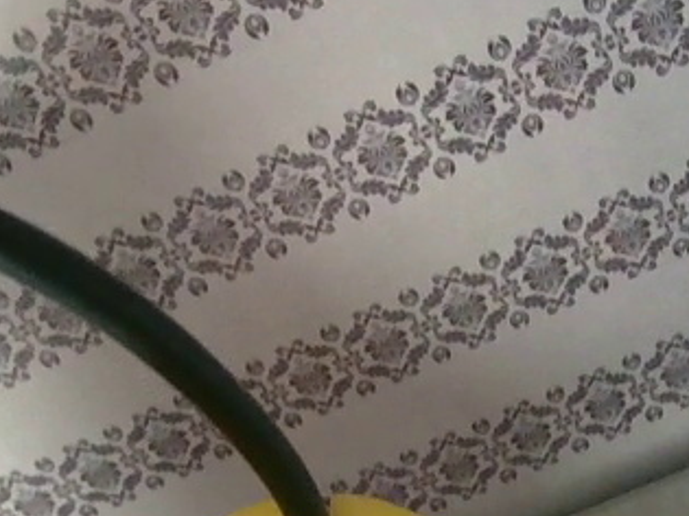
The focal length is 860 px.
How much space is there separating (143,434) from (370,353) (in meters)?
0.18

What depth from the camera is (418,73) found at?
0.51m

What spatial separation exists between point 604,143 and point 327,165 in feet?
0.57

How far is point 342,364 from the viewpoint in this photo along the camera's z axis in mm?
614

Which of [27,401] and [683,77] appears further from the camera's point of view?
[27,401]

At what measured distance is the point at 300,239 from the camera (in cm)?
56.0

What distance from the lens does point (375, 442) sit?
0.65m

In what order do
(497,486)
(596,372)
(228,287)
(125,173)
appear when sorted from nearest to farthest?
(125,173), (228,287), (596,372), (497,486)

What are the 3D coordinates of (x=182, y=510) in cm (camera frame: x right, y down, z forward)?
(-12.6, 19.5, 67.0)

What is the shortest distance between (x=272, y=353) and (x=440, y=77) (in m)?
0.22

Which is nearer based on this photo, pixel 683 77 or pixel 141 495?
pixel 683 77

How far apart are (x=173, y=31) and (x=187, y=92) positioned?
3.7 cm

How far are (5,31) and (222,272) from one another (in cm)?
20.0

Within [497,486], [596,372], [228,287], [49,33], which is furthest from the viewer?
[497,486]

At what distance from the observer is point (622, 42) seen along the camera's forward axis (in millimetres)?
511

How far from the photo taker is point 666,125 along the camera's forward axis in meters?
0.54

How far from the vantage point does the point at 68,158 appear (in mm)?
515

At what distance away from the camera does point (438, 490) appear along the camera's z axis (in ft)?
2.24

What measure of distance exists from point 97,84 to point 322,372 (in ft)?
0.84

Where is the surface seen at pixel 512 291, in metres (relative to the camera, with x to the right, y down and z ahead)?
(0.115, 0.023, 0.596)

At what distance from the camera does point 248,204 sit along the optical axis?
21.41 inches

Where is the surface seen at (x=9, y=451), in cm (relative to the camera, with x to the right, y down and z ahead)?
(-24.5, 14.2, 62.5)

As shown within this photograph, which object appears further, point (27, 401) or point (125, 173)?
point (27, 401)
